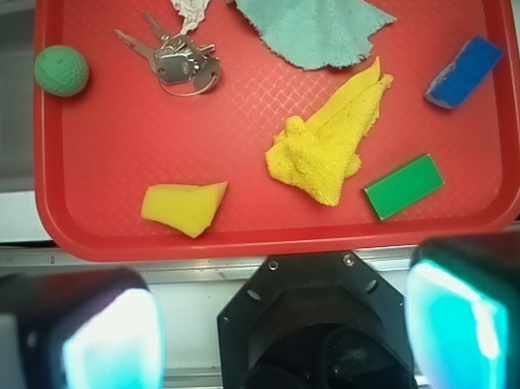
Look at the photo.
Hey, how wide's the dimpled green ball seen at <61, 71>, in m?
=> roughly 0.040m
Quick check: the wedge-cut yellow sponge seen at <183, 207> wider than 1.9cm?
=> yes
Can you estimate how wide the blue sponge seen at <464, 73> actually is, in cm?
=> roughly 3.0cm
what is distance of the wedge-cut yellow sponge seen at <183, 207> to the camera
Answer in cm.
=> roughly 26.6cm
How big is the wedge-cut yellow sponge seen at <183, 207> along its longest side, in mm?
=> roughly 63mm
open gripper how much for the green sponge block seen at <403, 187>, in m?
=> roughly 0.030m
